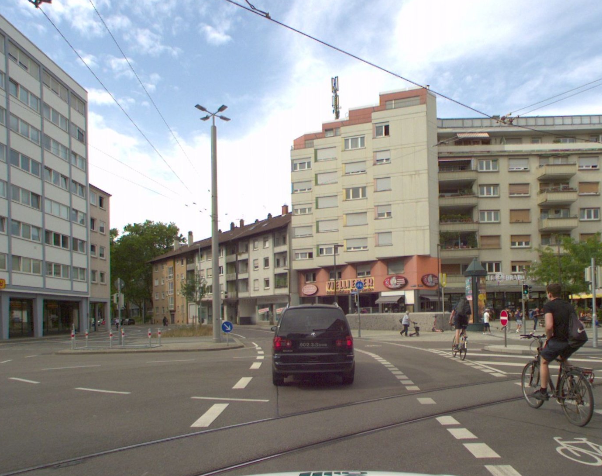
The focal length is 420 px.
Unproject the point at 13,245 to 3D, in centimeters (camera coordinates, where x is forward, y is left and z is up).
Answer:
(3563, 2271, -80)

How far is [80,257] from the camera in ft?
145

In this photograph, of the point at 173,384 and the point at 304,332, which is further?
the point at 173,384

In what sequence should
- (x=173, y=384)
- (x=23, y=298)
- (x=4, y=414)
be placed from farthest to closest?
1. (x=23, y=298)
2. (x=173, y=384)
3. (x=4, y=414)

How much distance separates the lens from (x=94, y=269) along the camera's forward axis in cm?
4749

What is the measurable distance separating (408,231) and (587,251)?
15721 millimetres

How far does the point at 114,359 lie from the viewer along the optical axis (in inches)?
624

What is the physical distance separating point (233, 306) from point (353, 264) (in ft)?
84.3

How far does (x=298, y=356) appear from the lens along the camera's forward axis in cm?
790

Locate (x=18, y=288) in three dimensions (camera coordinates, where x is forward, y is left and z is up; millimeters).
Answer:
(35393, 22602, -4177)

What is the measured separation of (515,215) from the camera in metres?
45.2

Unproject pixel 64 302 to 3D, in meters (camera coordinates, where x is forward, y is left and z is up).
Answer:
(50.16, 27.08, -7.57)

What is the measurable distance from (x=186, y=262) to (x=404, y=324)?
56366 mm

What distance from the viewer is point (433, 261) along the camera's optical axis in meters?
43.3

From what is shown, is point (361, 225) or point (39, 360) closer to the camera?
point (39, 360)

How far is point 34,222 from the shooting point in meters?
38.3

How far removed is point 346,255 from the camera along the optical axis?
46.3m

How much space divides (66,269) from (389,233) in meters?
31.8

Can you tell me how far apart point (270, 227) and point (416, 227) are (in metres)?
22.3

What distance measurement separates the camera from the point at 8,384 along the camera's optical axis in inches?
365

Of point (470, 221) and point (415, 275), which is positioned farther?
point (470, 221)

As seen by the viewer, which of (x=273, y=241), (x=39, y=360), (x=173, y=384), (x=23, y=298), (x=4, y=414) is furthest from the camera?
(x=273, y=241)

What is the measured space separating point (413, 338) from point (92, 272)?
120ft
